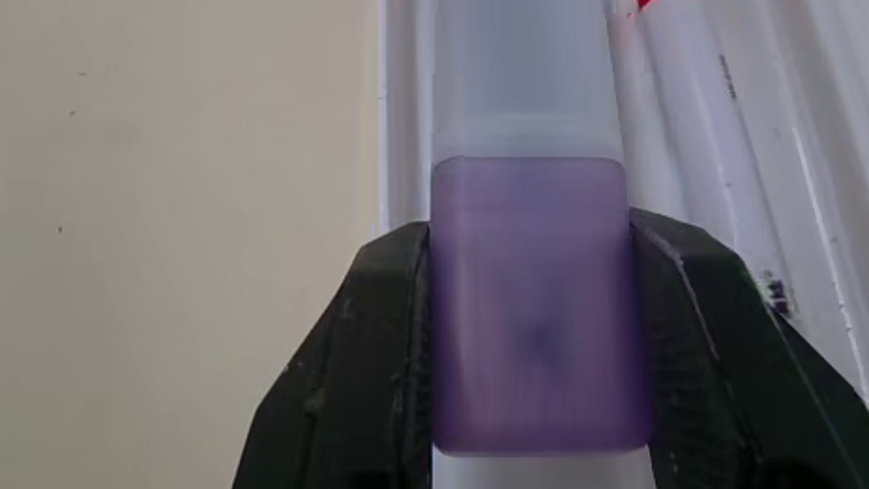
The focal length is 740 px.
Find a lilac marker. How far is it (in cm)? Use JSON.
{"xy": [532, 285], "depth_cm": 8.7}
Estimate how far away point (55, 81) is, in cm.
17.1
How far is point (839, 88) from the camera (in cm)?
15.5
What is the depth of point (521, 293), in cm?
8.7
